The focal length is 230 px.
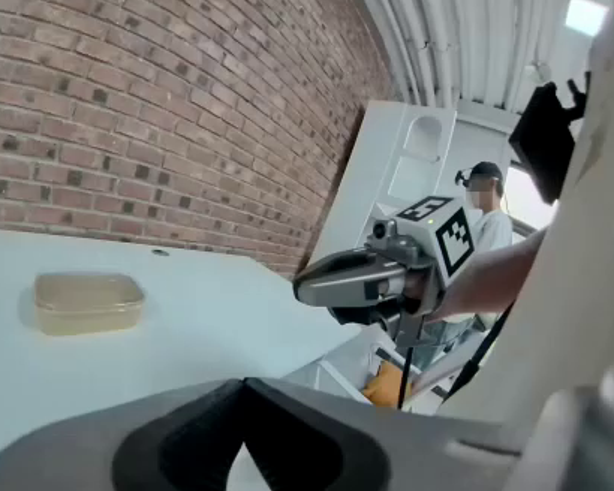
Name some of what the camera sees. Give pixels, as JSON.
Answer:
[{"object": "cap", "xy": [487, 171]}]

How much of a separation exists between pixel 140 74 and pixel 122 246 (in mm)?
512

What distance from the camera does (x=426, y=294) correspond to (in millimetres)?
222

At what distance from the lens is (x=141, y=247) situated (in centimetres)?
57.6

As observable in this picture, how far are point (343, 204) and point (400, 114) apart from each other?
645 mm

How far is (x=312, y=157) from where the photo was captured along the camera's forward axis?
1216 millimetres

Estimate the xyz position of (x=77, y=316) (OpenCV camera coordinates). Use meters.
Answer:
(-0.290, 0.087, 0.184)

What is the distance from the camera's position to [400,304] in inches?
9.99

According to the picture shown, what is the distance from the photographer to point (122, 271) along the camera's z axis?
398mm

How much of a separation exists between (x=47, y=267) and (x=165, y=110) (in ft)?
1.80

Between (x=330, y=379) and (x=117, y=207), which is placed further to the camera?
(x=330, y=379)

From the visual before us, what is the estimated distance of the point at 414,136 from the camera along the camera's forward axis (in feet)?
4.15

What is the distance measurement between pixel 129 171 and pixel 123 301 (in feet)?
1.44

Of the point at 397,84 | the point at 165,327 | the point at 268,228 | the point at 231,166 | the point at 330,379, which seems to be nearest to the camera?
the point at 165,327

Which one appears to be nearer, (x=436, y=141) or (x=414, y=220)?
(x=414, y=220)

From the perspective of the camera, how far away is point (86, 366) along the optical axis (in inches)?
6.19

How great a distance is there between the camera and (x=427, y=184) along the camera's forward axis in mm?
1200

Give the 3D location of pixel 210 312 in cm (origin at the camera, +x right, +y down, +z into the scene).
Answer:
(-20.0, 14.1, 43.1)
